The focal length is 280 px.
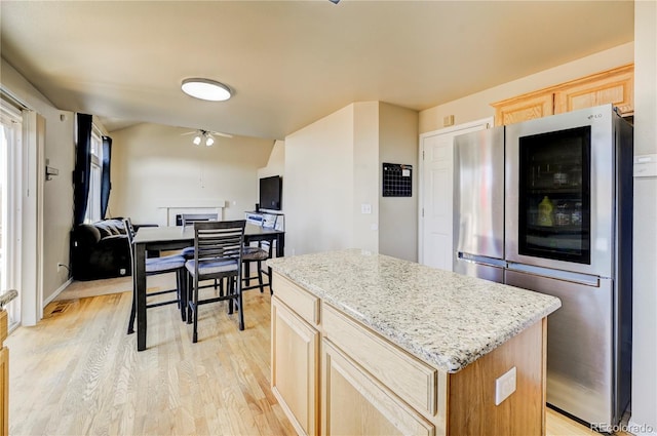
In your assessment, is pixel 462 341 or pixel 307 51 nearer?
pixel 462 341

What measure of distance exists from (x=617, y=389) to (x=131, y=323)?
3458 millimetres

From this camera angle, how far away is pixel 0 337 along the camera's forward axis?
948mm

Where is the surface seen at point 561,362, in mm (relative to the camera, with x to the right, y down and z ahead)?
(1340, 834, 1637)

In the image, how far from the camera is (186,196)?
7438 millimetres

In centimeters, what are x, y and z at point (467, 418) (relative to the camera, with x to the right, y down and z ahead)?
(36, 52, 74)

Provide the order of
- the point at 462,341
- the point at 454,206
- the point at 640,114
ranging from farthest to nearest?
the point at 454,206 → the point at 640,114 → the point at 462,341

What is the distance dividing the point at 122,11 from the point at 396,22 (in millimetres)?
1705

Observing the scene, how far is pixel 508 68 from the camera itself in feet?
8.18

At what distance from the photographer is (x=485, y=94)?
299cm

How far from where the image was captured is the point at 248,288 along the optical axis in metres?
3.13

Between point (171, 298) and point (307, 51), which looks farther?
point (171, 298)

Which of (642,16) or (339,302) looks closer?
(339,302)

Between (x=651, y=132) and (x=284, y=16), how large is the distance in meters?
2.12

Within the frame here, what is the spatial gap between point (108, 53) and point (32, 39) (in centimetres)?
43

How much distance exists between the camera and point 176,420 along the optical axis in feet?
5.19

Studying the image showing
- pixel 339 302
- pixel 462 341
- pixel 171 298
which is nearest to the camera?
pixel 462 341

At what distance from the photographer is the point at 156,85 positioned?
2.83m

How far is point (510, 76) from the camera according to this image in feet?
8.71

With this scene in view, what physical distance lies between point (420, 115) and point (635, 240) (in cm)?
265

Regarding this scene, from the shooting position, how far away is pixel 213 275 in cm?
258

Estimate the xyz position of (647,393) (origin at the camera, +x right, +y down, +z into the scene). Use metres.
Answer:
(1.61, 0.89, 1.43)

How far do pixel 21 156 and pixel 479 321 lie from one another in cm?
389
